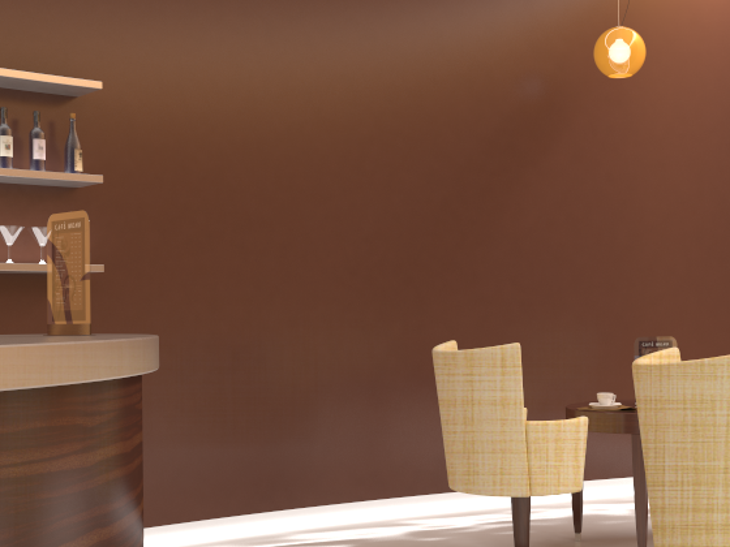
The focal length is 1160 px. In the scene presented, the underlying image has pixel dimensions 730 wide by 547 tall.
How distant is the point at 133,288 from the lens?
232 inches

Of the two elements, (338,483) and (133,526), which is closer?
(133,526)

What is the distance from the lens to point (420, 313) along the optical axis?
6.70 meters

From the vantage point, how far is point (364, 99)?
6610 mm

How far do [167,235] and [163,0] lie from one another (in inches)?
47.7

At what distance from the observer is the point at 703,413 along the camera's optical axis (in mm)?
3302

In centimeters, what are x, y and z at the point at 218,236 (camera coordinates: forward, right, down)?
(616, -77, -20)

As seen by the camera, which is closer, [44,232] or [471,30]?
[44,232]

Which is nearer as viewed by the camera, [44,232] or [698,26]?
[44,232]

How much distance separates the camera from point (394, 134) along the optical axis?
668 cm

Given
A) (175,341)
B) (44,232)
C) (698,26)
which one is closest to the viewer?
(44,232)

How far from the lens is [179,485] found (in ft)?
19.6

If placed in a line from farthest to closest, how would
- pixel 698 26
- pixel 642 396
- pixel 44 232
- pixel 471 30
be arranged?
pixel 698 26 → pixel 471 30 → pixel 44 232 → pixel 642 396

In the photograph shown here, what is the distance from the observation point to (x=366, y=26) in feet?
21.8

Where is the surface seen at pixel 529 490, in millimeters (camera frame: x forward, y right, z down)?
(4978, 716, 942)

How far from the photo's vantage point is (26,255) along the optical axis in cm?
556

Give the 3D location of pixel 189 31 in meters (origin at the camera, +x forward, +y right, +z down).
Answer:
(6.12, -0.91, -1.26)

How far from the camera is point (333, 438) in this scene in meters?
6.44

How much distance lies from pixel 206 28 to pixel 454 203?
68.8 inches

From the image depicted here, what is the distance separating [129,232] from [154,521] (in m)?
1.46

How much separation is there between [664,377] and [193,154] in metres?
3.37

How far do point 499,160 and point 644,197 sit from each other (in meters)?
1.02

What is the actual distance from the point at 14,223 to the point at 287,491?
202 centimetres
